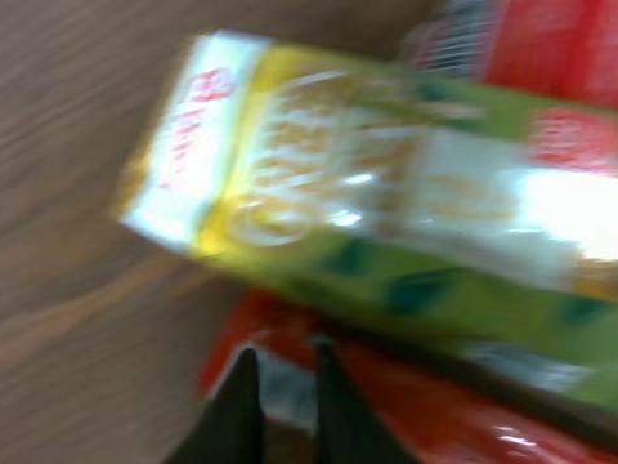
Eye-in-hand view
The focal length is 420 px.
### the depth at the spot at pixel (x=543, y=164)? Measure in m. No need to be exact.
0.08 m

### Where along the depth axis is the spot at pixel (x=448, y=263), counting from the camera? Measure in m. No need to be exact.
0.08 m

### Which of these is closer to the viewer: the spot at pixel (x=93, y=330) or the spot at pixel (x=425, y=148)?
The spot at pixel (x=425, y=148)

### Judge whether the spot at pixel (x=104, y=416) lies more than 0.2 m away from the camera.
No

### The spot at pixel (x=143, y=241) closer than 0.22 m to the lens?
Yes

